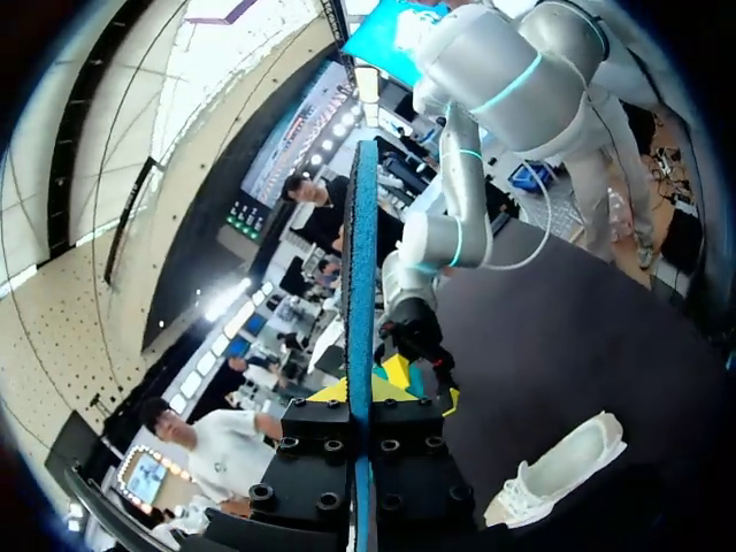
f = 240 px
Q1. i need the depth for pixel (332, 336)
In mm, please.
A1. The camera is 2415 mm from pixel (332, 336).

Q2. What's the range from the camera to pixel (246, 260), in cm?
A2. It's 632.4 cm away.

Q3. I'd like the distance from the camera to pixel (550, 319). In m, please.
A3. Looks like 0.454 m.

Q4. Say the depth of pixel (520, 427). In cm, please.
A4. Approximately 36.4 cm.

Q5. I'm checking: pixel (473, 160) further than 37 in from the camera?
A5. no

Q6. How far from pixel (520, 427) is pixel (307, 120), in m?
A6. It comes to 6.730 m.

